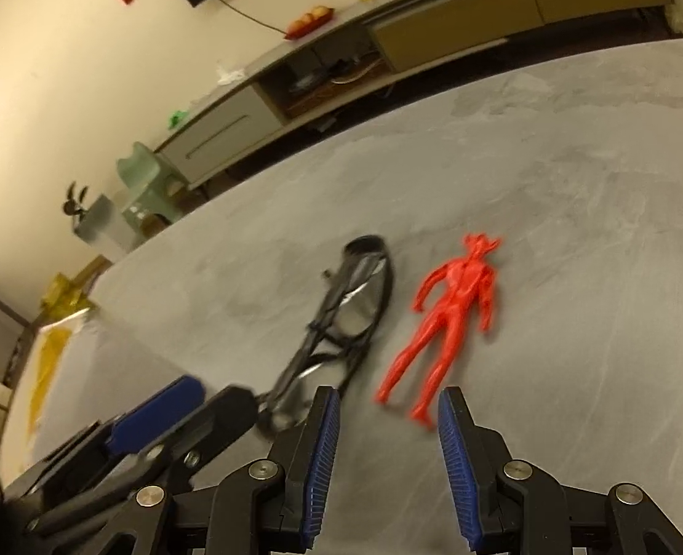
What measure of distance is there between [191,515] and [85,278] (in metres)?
3.77

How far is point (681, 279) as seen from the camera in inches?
5.56

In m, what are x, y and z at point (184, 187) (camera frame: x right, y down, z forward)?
(-0.920, -0.523, 2.036)

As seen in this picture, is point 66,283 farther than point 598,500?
Yes

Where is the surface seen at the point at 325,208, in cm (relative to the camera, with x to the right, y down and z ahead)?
(-1.6, -6.6, 36.1)

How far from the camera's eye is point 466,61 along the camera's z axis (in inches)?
48.88

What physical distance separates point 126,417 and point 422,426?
151 mm

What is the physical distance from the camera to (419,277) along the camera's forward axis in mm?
247

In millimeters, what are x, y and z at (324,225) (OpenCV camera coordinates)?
(-16, -47, 344)

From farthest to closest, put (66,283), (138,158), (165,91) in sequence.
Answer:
(138,158)
(165,91)
(66,283)

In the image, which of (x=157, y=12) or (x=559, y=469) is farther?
(x=157, y=12)

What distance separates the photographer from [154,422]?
16.0 centimetres

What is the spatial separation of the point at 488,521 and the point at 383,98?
63.97 inches

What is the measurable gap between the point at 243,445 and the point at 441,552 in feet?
0.51

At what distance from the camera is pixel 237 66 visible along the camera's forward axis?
157.4cm

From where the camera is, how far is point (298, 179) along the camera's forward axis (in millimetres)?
431

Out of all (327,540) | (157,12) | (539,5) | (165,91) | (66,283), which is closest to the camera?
(327,540)

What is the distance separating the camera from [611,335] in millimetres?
152

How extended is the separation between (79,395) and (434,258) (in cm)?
27.5

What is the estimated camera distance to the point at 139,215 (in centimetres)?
185.6

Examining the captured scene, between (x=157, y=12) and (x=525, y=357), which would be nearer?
(x=525, y=357)

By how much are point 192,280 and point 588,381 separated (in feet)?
1.38

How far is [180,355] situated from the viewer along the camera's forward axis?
360 millimetres
